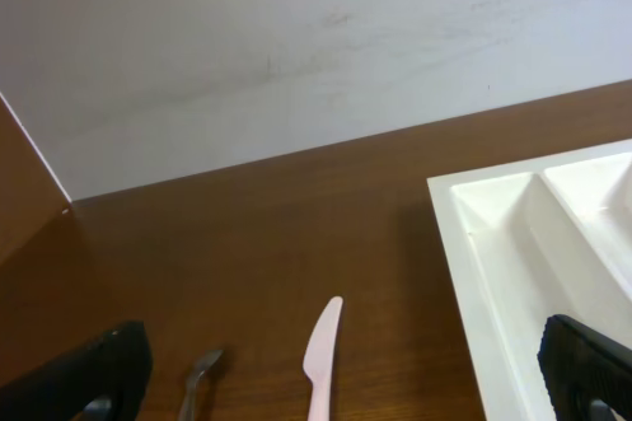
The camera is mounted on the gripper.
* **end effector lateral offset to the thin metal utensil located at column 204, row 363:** 0.109m left.
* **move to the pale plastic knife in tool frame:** 0.022m left, 0.164m down and 0.135m forward.
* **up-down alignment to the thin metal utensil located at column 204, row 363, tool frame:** 0.179m down.
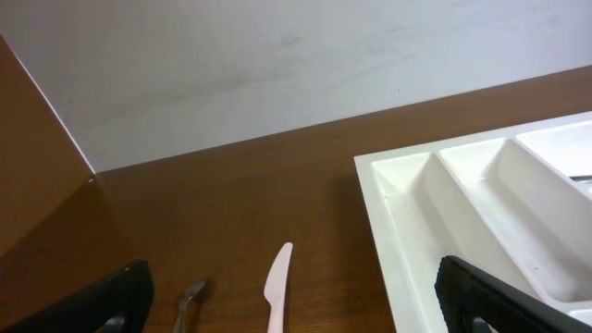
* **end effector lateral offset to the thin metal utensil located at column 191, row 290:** 0.109m left.
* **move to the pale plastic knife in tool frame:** 0.022m left, 0.164m down and 0.137m forward.
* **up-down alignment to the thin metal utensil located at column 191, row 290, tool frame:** 0.179m down.
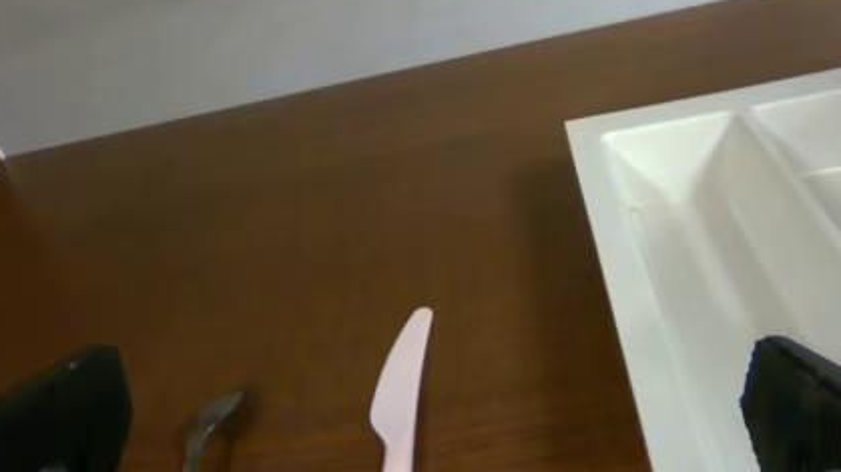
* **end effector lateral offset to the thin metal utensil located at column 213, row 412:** 0.109m left.
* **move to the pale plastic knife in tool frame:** 0.022m left, 0.164m down and 0.137m forward.
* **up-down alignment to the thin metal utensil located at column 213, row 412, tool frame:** 0.179m down.
